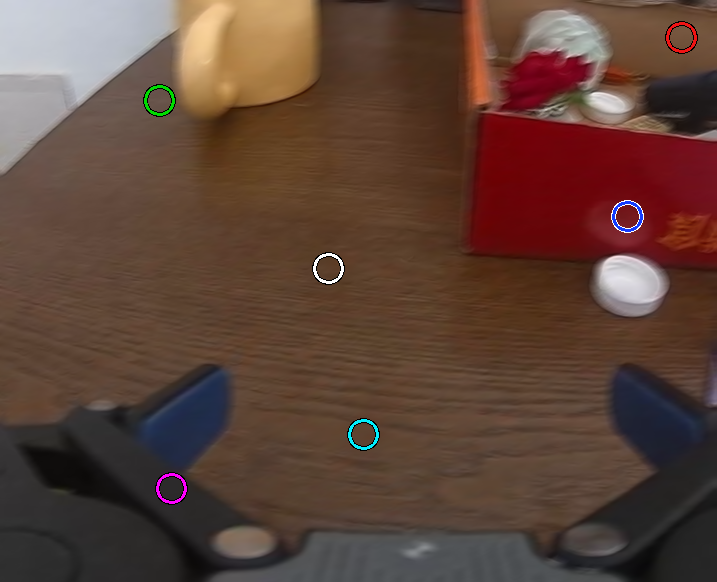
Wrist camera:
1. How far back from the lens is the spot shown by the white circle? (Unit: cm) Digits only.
25.4
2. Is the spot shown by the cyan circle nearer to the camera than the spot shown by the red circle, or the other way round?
spot shown by the cyan circle
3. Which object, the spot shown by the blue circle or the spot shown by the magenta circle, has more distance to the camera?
spot shown by the blue circle
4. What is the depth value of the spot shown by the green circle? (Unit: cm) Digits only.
38.2
